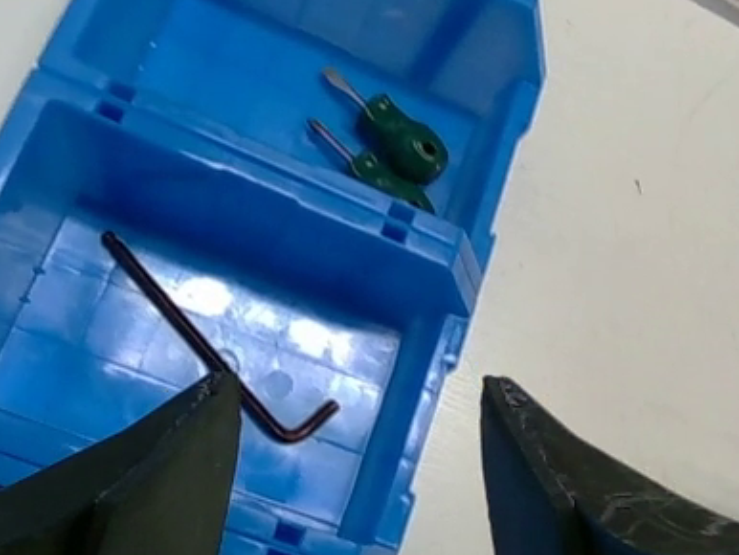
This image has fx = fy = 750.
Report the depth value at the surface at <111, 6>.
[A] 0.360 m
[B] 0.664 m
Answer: A
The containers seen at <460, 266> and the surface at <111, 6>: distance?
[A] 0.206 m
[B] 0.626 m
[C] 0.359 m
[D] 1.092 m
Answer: A
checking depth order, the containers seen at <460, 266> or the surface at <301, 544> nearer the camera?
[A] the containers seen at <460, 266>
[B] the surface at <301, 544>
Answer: B
